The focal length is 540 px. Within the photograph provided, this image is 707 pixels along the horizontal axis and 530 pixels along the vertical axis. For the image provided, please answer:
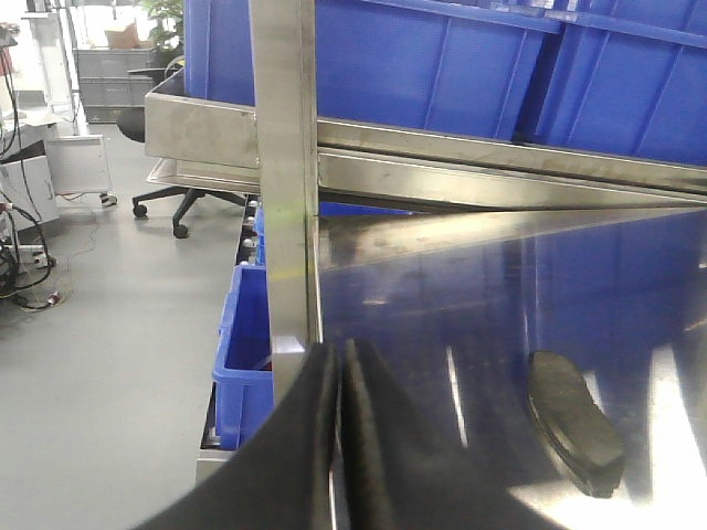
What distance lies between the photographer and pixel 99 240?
2408 mm

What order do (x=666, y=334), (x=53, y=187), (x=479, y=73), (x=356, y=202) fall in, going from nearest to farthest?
(x=666, y=334)
(x=356, y=202)
(x=479, y=73)
(x=53, y=187)

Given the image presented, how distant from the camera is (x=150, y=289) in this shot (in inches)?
79.03

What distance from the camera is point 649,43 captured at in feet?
2.182

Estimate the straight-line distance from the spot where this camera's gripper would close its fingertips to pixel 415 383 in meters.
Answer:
0.246

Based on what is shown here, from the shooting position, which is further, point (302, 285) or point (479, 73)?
point (479, 73)

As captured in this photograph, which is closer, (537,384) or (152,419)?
(537,384)

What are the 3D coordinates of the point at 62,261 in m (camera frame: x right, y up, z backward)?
(-1.124, -0.084, -2.208)

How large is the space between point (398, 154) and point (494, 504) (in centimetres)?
61.2

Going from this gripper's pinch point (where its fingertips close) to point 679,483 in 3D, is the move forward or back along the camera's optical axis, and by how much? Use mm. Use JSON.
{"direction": "forward", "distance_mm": 162}

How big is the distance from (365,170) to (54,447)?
1152 mm

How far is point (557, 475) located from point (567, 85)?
535mm

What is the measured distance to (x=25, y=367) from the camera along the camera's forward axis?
1.590 meters

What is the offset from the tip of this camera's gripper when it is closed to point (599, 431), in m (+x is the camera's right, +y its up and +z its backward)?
(0.142, -0.075, -0.182)

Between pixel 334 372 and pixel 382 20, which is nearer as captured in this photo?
pixel 334 372

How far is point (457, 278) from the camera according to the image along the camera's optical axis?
48.6 centimetres

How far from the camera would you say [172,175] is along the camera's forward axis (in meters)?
0.649

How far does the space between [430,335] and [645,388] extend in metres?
0.141

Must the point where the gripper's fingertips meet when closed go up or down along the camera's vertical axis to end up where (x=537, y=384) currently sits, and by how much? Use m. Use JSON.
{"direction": "down", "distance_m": 0.060}

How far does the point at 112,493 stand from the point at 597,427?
118.4cm

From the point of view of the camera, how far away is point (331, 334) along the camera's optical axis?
1.332 ft

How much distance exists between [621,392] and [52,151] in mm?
2705

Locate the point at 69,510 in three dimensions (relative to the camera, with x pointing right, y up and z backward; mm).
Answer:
(-573, -570, -1152)

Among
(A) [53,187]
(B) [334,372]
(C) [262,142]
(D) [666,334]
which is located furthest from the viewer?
(A) [53,187]

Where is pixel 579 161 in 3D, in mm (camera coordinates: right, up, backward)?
(293, 97, -677)

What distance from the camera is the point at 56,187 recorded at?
8.519ft

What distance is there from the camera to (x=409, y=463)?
0.244 feet
